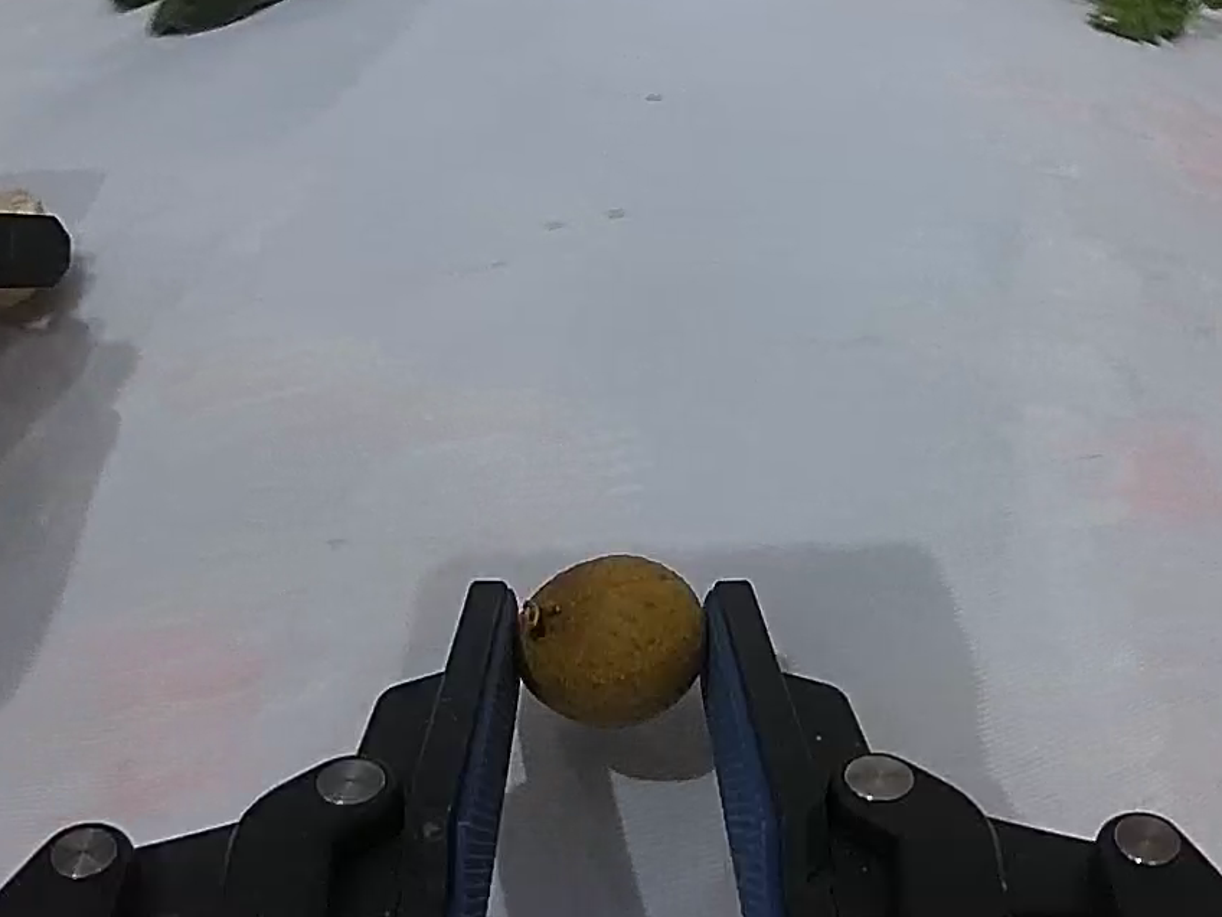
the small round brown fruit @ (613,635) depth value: 110 mm
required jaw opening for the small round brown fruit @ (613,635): 24 mm
